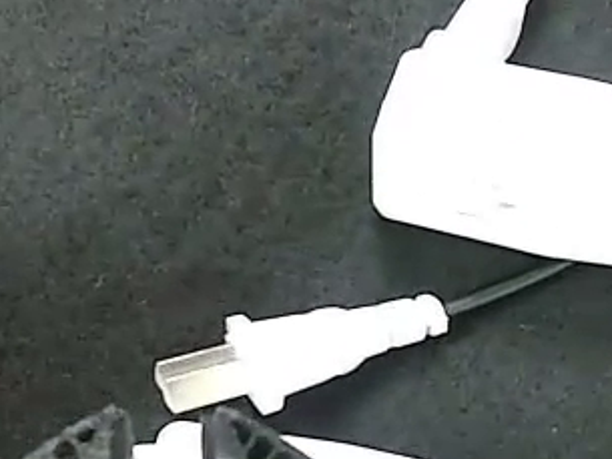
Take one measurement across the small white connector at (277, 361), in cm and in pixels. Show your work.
Physical span: about 4.7 cm
Opposite edges: (155, 375), (402, 348)
Span in the image = sqrt((402 - 155)^2 + (375 - 348)^2) = 248 px
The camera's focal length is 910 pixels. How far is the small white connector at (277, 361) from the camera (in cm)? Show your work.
Depth = focal length * physical span / span in the image = 910 * 4.7 / 248 = 17.2 cm
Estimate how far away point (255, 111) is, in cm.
18.5
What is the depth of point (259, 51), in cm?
18.8
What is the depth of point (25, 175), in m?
0.191
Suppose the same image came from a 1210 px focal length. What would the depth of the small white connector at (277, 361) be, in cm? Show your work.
Depth = focal length * physical span / span in the image = 1210 * 4.7 / 248 = 22.9 cm
